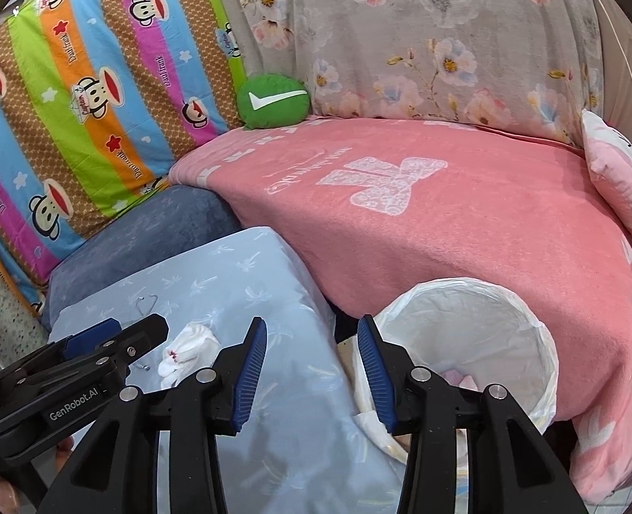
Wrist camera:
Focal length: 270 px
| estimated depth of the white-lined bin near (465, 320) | 34 cm |
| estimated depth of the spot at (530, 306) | 26 cm |
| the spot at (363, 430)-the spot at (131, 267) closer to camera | the spot at (363, 430) |
